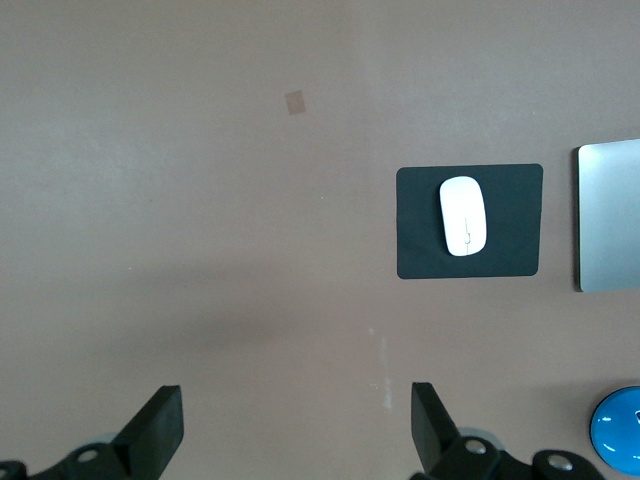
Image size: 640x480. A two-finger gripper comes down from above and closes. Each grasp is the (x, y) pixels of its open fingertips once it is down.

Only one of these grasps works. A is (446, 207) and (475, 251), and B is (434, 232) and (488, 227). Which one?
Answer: B

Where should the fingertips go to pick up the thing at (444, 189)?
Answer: [[432, 220], [488, 213]]

